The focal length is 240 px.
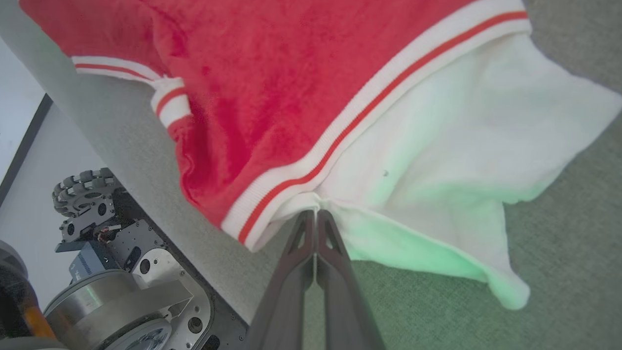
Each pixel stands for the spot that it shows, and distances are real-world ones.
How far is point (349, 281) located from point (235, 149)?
0.087 metres

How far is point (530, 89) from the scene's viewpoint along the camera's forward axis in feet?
0.304

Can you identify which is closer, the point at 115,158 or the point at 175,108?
the point at 175,108

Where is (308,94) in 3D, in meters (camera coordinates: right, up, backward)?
(-0.001, 0.040, -0.121)

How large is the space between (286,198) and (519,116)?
10.1 cm

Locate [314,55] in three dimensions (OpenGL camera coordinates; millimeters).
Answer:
(2, 60, -121)

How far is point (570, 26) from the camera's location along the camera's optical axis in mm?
98

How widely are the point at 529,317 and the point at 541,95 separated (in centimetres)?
9.5

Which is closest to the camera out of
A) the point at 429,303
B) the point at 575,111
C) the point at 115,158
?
the point at 575,111

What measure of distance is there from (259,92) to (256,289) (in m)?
0.114

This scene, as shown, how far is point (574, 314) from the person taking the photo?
97 millimetres

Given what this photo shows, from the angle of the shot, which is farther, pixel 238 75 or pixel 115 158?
pixel 115 158

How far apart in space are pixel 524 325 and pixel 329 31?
6.41 inches

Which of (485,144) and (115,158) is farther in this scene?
(115,158)

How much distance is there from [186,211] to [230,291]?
0.061 meters

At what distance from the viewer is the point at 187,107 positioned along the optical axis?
119mm

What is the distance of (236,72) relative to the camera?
0.425 feet

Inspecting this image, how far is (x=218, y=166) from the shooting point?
4.77 inches

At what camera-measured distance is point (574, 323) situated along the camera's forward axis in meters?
0.097

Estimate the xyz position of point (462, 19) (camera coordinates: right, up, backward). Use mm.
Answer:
(61, 63, -95)

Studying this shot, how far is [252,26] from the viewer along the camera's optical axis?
0.128 m

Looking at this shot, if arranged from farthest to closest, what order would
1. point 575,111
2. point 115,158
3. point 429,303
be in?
1. point 115,158
2. point 429,303
3. point 575,111

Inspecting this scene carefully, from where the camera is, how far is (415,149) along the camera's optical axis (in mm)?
104
